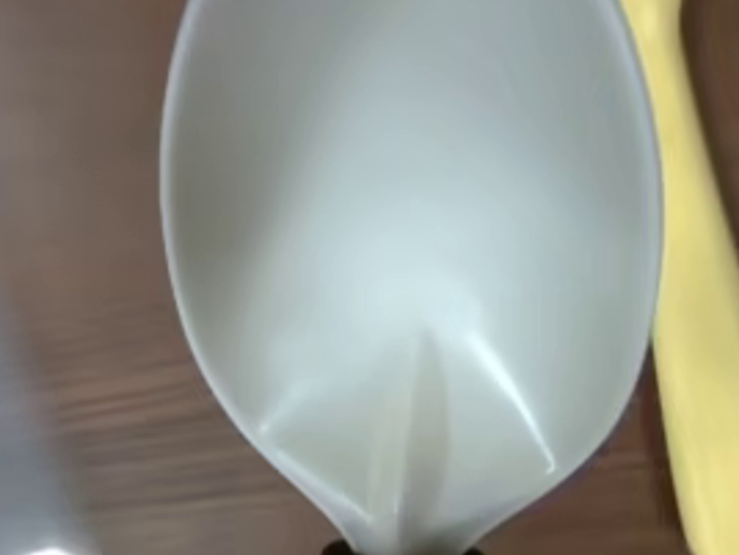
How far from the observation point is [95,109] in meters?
0.155

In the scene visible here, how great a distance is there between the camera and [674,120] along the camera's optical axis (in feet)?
0.450

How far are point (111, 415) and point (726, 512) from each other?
0.381 feet

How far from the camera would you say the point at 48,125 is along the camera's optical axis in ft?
0.517

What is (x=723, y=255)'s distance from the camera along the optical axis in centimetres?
14.3

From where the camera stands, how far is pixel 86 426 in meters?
0.178

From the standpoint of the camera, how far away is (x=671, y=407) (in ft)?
0.503

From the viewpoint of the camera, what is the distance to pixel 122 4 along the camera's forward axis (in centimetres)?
14.8

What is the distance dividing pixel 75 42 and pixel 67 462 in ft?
0.271

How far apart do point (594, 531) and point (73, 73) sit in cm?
12.6

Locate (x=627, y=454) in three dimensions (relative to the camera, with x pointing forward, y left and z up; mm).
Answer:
(163, -47, -32)

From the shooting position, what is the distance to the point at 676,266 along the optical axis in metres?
0.145

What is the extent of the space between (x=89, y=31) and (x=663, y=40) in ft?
0.306

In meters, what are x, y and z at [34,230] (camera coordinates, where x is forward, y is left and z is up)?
(0.165, 0.061, 0.009)

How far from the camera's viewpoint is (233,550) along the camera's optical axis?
18.3 centimetres

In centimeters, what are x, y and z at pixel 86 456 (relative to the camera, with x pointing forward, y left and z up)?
(18.0, 5.6, -3.5)
